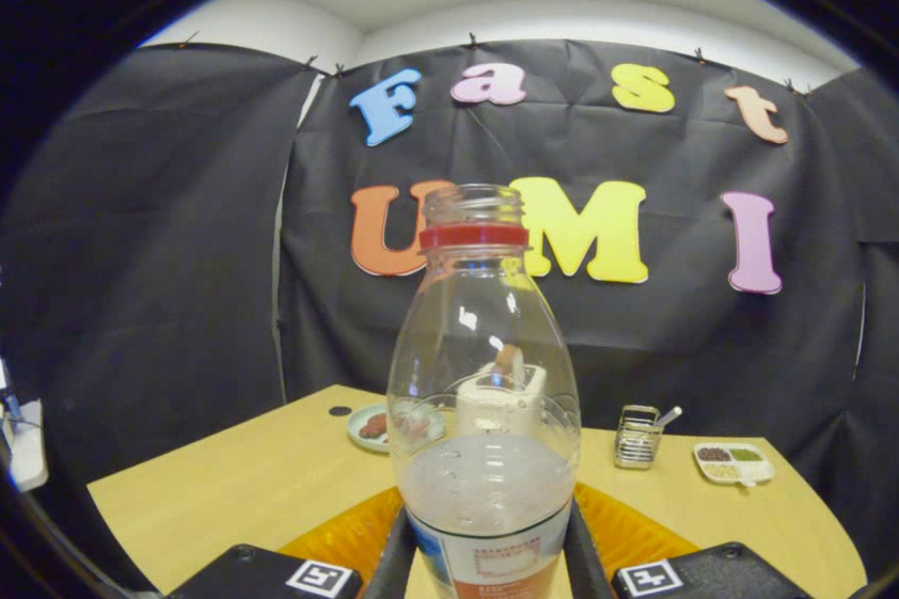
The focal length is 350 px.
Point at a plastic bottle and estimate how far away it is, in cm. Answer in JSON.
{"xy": [484, 411], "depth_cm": 9.4}
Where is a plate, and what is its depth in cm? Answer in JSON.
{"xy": [730, 462], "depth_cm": 49.8}
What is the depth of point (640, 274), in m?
0.753
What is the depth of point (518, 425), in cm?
9.6
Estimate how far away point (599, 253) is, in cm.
77.6
